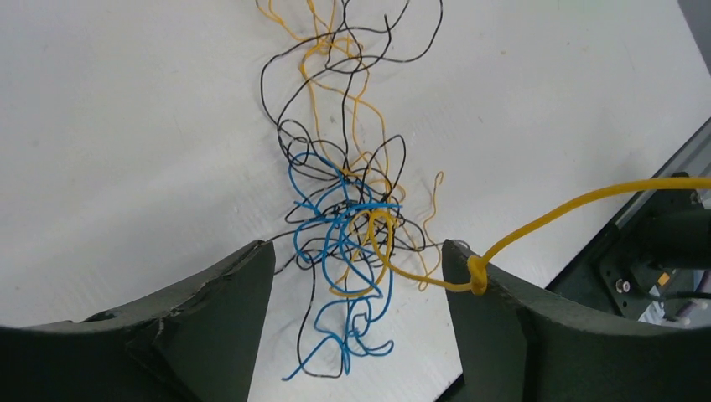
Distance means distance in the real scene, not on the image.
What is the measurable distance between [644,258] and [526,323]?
0.402 m

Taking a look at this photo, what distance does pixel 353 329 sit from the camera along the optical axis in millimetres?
267

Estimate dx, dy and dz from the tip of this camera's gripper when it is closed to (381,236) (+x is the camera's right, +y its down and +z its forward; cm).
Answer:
(1.7, 0.6, 13.1)

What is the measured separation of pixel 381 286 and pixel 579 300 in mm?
216

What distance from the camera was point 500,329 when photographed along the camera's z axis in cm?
8.8

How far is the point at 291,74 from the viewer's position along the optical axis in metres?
0.266

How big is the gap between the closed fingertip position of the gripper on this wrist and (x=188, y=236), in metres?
0.137

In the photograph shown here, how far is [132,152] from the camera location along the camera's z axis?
22.4 cm

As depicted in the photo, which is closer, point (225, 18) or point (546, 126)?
point (225, 18)

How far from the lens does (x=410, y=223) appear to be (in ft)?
0.956

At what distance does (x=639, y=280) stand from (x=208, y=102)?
434 millimetres

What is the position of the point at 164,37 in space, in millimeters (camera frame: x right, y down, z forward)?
(-129, -110, 237)

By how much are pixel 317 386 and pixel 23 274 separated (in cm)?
18.9

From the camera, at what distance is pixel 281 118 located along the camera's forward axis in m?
0.260

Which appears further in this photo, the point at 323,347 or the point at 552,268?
the point at 552,268

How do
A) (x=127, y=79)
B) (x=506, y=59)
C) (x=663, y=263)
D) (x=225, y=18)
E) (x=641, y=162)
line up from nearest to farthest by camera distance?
(x=127, y=79) → (x=225, y=18) → (x=506, y=59) → (x=663, y=263) → (x=641, y=162)

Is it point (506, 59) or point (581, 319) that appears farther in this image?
point (506, 59)

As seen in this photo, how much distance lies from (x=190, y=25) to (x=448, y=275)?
233 millimetres

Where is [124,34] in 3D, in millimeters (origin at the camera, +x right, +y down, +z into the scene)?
(-150, -108, 228)

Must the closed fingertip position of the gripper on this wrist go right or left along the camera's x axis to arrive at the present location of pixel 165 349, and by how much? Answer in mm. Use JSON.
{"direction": "left", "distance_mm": 36}

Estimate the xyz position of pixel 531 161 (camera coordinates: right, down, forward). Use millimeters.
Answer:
(163, -41, 344)

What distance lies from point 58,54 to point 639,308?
0.538 m

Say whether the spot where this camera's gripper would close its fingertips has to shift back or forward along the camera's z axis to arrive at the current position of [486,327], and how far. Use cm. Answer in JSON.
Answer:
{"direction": "back", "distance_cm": 5.2}

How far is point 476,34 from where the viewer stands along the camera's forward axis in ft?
1.090

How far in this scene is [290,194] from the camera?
0.258m

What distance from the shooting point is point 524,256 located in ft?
1.089

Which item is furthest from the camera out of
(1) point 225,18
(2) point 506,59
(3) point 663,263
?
(3) point 663,263
